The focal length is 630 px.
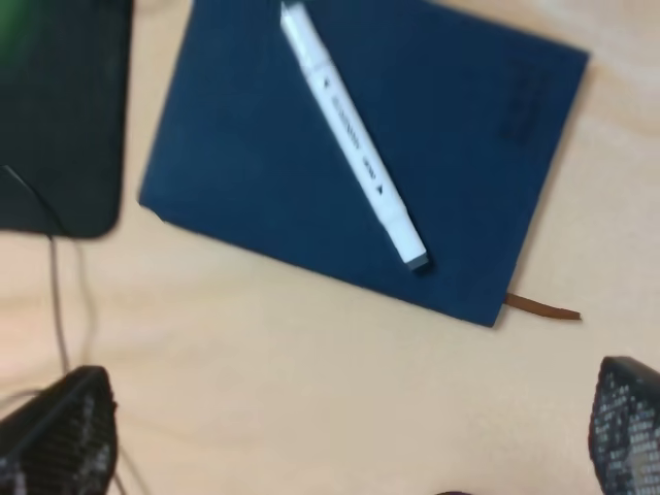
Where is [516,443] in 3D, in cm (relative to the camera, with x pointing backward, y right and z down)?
(-36.0, 10.4, 11.2)

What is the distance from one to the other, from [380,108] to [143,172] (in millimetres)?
137

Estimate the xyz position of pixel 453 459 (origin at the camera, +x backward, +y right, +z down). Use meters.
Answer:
(-0.361, 0.069, 0.121)

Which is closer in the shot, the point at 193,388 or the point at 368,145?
the point at 368,145

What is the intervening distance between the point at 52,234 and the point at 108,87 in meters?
0.088

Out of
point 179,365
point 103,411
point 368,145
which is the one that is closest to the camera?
point 103,411

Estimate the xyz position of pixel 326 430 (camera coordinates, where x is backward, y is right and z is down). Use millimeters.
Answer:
(-361, -3, 104)

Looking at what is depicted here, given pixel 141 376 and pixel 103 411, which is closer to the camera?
pixel 103 411

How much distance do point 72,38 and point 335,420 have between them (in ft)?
0.849

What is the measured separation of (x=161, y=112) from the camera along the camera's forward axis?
1.161ft

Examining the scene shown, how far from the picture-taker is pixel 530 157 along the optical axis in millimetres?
345

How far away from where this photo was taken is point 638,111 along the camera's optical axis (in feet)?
1.165

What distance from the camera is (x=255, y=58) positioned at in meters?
0.346

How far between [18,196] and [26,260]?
0.120 feet

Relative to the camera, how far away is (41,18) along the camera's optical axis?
13.74 inches

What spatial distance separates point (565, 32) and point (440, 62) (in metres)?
0.074

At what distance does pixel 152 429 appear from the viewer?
1.186 feet

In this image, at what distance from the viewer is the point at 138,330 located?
0.360m

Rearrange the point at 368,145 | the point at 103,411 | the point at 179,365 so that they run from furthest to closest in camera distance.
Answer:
the point at 179,365
the point at 368,145
the point at 103,411

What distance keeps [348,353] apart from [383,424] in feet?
0.149

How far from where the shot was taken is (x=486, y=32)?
0.342 metres

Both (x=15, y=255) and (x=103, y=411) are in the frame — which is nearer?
(x=103, y=411)

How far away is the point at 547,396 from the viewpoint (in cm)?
36.0
